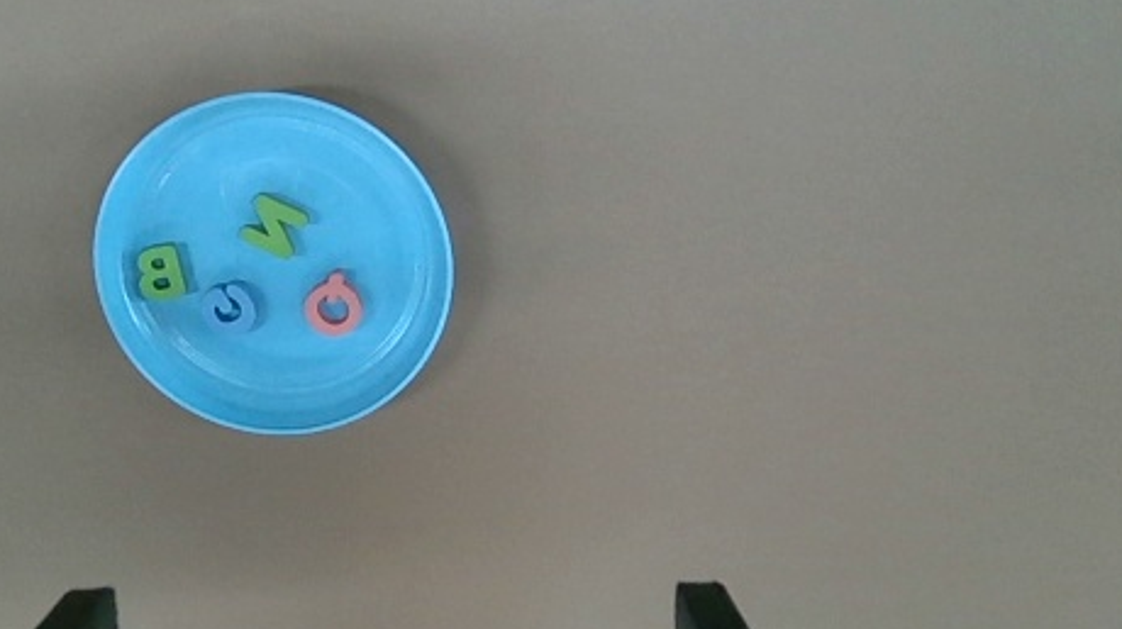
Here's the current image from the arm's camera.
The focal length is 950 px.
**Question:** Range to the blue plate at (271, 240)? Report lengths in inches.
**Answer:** 21.0 in.

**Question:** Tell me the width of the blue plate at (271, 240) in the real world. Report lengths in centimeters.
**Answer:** 19.8 cm.

